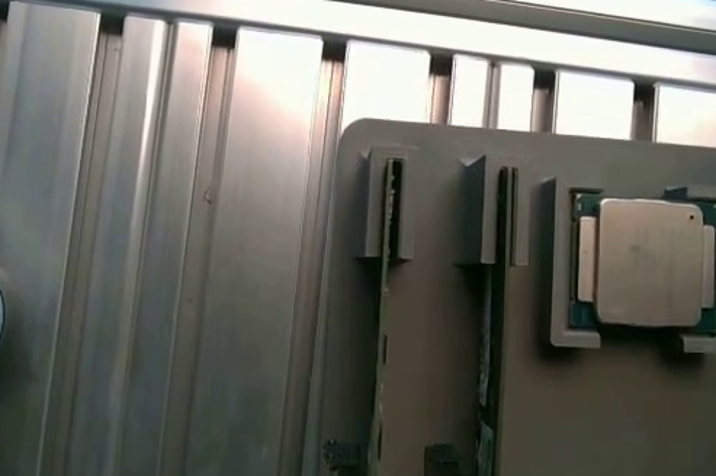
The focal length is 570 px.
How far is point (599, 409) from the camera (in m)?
0.202
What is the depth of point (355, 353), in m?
0.199
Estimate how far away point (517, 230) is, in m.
0.180
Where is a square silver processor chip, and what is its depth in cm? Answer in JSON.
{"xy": [649, 240], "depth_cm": 19.3}
